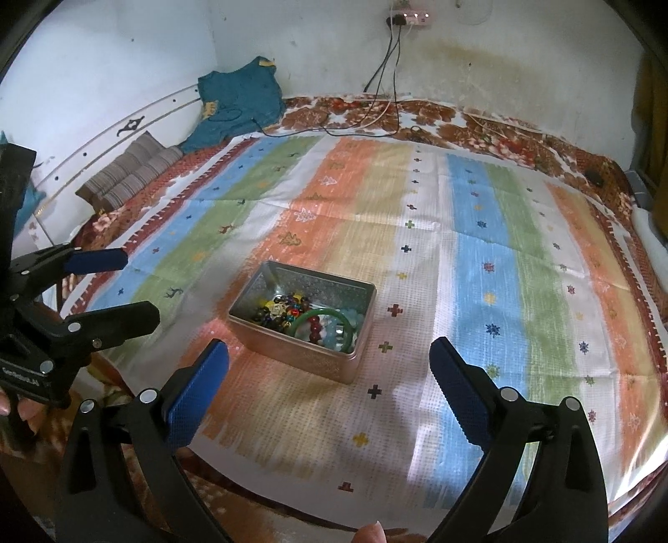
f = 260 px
The z-distance from the camera to pixel (282, 473) is 180 mm.
The z-distance from the camera to pixel (226, 198) is 526 mm.
The z-distance from the camera to pixel (365, 95) is 899 mm.
The z-distance from the camera to pixel (292, 452) is 198 mm.
